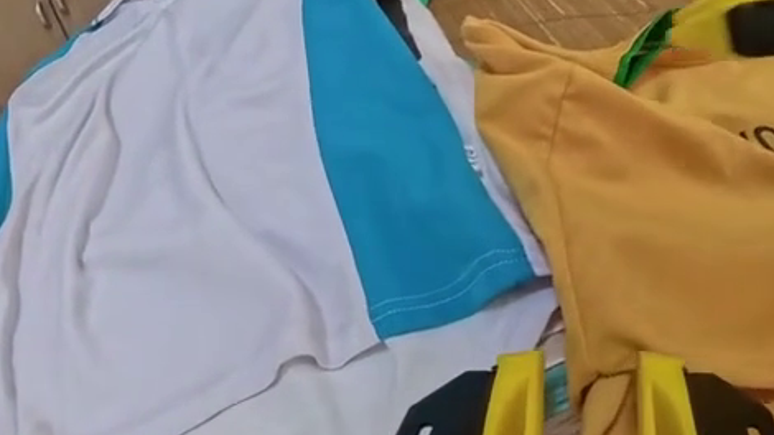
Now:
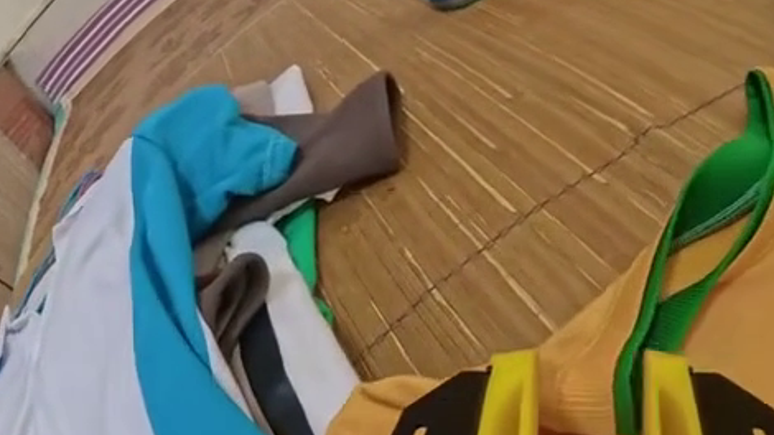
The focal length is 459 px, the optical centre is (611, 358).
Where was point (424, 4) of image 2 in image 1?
out of view
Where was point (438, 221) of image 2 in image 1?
[517, 8]
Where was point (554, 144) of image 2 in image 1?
[600, 0]
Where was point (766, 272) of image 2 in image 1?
[700, 68]
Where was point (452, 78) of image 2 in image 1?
out of view
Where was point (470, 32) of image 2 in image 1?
out of view
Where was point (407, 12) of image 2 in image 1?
out of view
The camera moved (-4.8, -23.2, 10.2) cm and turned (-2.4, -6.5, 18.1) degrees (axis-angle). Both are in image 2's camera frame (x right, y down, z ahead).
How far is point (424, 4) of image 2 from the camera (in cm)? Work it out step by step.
Match in image 1: out of view, so can't triangulate
Depth by eye: about 39.6 cm
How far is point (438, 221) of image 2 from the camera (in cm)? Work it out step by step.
Match in image 1: (517, 8)
Lens distortion: too large to triangulate
Depth by eye: about 26.6 cm
